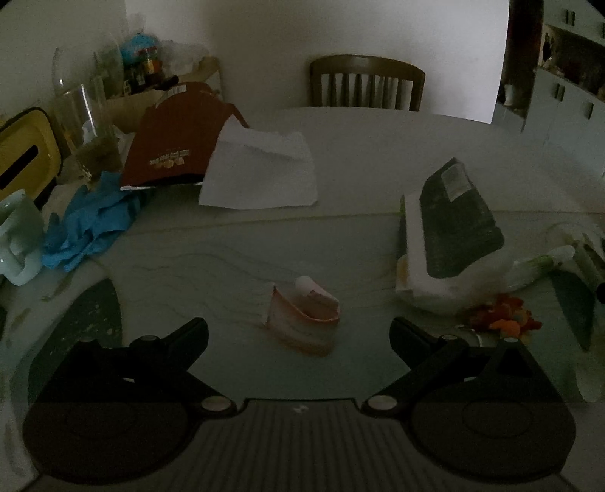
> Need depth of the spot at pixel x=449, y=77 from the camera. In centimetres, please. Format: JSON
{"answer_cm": 94.4}
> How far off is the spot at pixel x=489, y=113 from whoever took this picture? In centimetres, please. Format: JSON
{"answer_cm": 105.5}
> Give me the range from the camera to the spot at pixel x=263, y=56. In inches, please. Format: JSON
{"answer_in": 34.6}
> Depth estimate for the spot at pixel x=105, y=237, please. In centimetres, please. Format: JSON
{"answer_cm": 22.5}
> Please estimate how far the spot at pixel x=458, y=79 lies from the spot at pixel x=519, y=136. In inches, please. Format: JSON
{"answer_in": 30.4}
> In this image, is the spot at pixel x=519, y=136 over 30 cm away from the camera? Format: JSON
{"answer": true}
